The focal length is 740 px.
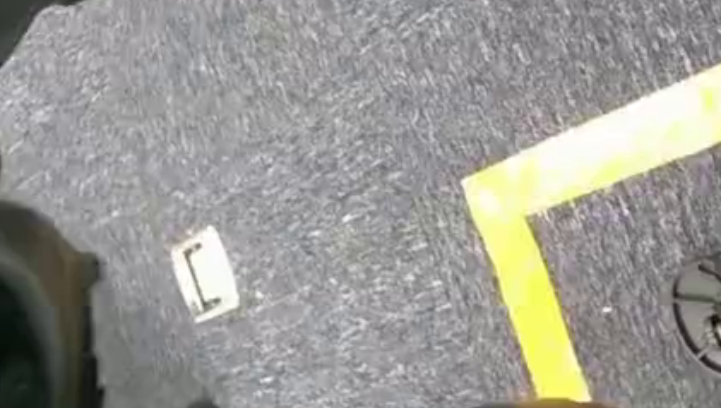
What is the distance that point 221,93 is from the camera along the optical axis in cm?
106.7

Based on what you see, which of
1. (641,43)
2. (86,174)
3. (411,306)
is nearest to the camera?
(641,43)

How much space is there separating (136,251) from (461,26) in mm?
689

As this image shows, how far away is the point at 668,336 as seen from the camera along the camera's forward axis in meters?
0.629

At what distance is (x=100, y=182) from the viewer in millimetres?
1302

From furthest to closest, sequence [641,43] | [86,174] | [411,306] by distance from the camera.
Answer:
[86,174], [411,306], [641,43]

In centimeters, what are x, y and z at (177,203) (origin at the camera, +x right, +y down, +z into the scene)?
(-26.2, -0.4, 114.5)

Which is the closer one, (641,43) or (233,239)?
(641,43)

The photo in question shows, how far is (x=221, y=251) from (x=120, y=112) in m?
0.337

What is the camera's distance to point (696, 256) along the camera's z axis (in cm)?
60.8

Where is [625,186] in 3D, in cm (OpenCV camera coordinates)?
(24.6, -1.6, 65.3)

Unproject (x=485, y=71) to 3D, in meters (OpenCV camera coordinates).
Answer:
(0.131, -0.139, 0.753)

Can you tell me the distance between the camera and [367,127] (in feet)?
2.869

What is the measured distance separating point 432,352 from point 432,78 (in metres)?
0.304

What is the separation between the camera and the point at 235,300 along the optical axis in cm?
106.0

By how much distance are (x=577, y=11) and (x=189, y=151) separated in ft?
2.122

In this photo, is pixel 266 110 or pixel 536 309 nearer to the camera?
pixel 536 309

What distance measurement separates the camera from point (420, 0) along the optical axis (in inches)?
31.91

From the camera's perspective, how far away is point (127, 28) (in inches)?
48.74

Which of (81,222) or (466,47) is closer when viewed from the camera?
(466,47)

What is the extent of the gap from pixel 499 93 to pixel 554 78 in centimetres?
6.7

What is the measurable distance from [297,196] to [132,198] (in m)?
0.378

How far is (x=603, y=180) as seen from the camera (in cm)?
66.5
